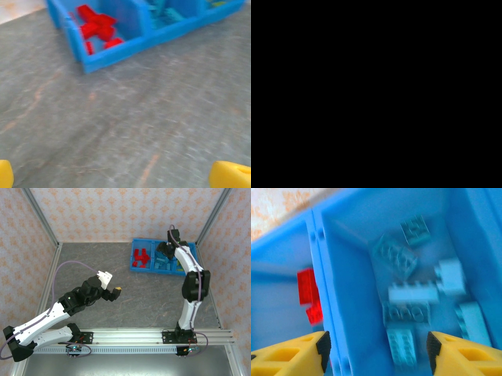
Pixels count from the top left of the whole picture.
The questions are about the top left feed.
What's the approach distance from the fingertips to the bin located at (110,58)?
336 millimetres
